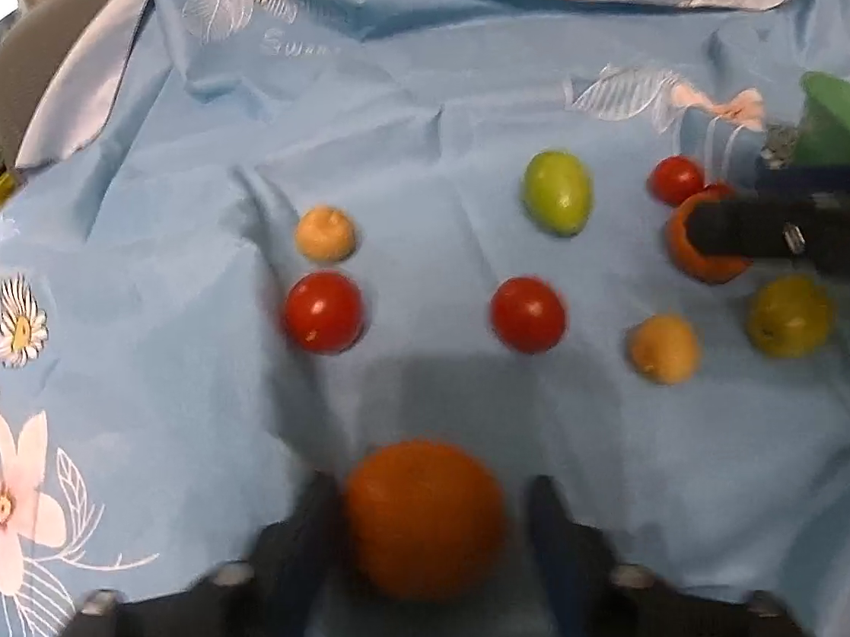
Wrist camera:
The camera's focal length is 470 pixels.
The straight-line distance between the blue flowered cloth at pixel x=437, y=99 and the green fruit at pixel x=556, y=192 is 4 inches.
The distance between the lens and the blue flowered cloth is 9 inches.
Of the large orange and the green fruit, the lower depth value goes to the large orange.
